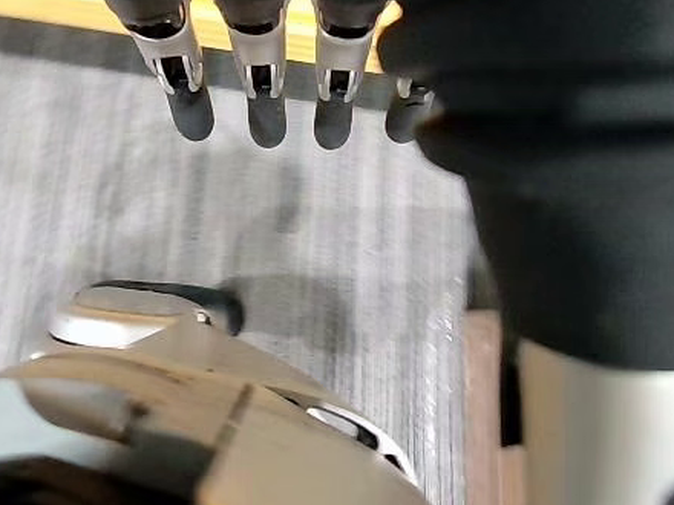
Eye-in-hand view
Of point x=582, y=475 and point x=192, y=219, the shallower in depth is point x=582, y=475.
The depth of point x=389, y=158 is 23.7 inches.
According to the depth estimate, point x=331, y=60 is 5.3 inches from the camera.
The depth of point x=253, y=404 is 5.8 inches.
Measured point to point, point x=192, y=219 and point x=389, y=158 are 10.3 inches apart.
